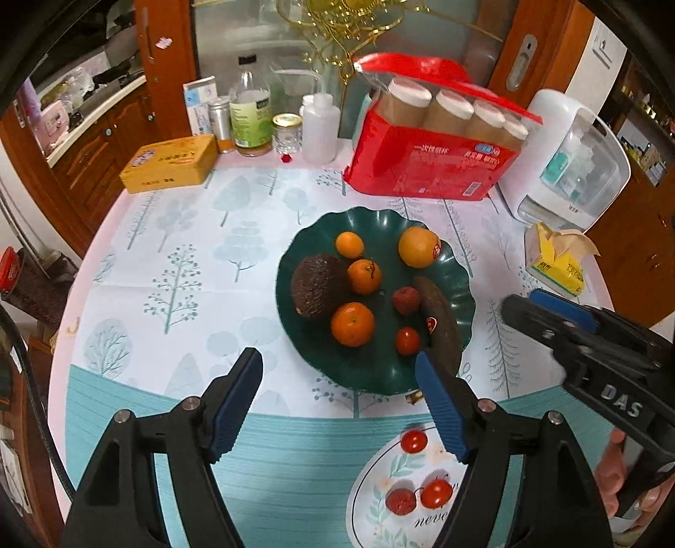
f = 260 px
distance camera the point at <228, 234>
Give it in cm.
I'd say 33.8 centimeters.

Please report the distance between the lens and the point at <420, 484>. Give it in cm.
Close to 21.2 centimeters.

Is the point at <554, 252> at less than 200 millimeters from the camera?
No

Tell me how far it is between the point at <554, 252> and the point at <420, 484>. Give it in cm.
Best guess: 41.6 centimeters.

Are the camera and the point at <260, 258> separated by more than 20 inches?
No

